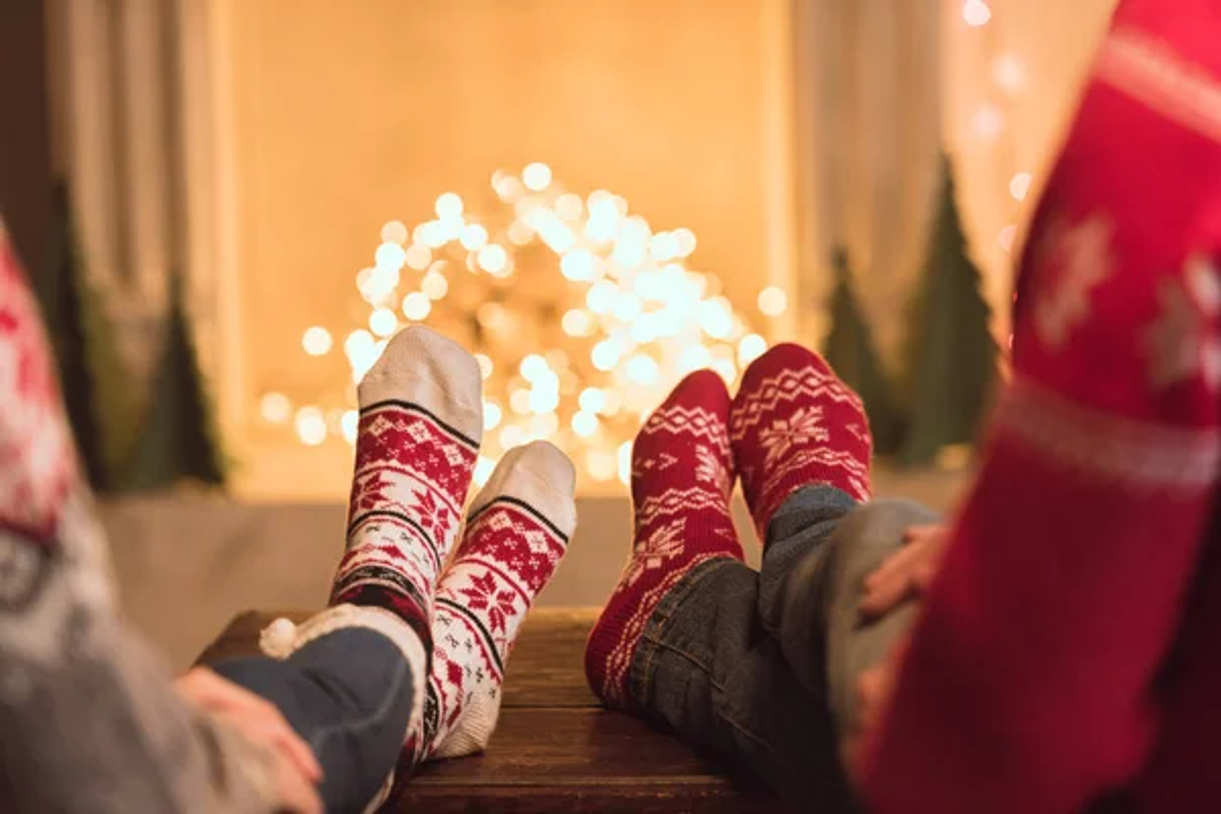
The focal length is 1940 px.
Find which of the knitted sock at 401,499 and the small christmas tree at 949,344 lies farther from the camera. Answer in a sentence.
Between the knitted sock at 401,499 and the small christmas tree at 949,344, the object deeper in the scene is the small christmas tree.
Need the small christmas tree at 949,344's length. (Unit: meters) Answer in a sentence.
Taking its longest dimension, the small christmas tree at 949,344 measures about 0.341 meters.
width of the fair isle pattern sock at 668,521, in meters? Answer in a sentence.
To fit around the fair isle pattern sock at 668,521, the fingers should spread 0.078 meters.
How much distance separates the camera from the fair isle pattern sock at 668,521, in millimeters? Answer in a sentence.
The range from the camera to the fair isle pattern sock at 668,521 is 1312 millimeters.
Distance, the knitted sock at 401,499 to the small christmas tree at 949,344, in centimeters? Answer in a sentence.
Measured in 3D, the distance from the knitted sock at 401,499 to the small christmas tree at 949,344 is 114.4 centimeters.
